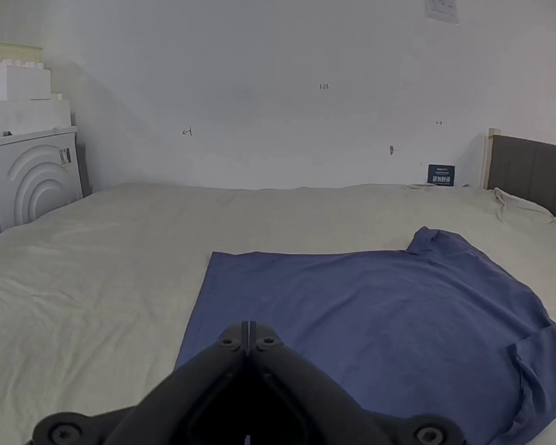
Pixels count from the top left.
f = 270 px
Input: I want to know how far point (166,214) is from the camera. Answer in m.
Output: 0.795 m.
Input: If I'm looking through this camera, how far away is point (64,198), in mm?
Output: 987 mm.
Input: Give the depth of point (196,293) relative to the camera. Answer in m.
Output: 0.434 m.
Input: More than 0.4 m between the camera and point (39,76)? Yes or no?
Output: Yes.
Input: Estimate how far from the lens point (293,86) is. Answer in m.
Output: 1.093 m.
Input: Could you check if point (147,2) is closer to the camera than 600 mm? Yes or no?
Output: No.
